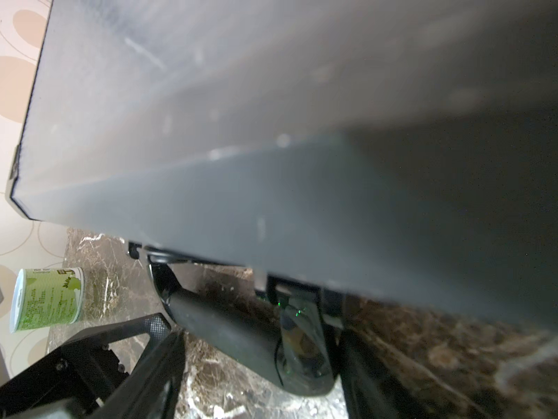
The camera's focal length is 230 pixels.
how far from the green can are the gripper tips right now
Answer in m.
0.355 meters
